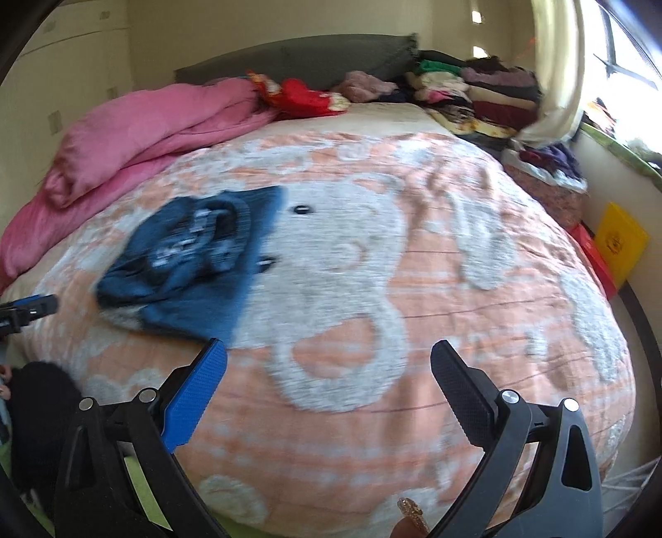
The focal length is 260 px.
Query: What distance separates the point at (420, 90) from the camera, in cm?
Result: About 128.9 cm.
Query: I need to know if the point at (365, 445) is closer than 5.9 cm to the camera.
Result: No
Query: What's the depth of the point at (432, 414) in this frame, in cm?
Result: Close to 13.9 cm.
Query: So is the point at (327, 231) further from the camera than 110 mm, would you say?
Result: Yes
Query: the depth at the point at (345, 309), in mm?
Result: Around 206 mm.
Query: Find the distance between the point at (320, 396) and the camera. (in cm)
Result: 15.7 cm.
